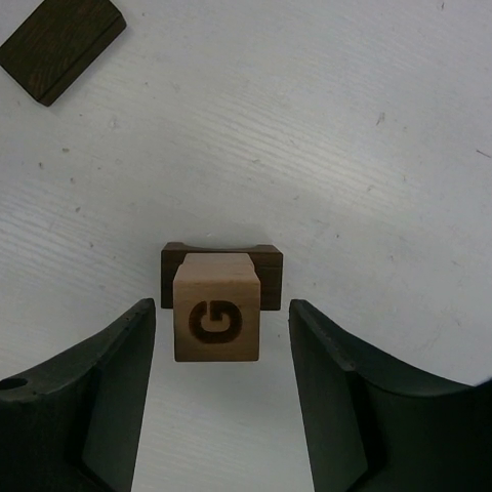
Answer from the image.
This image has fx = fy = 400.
(1) Does moving the dark brown block at [59, 40] leftward, as the camera sees it, eat into the gap between it and the numbered tan cube at [216, 287]? Return JSON.
Solution: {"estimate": "no"}
(2) Which piece, right or left, would the dark brown block at [59, 40] land in if the picture were sliced top to bottom at a point between the numbered tan cube at [216, 287] and the dark brown block at [59, 40]? Return JSON.
Solution: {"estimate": "left"}
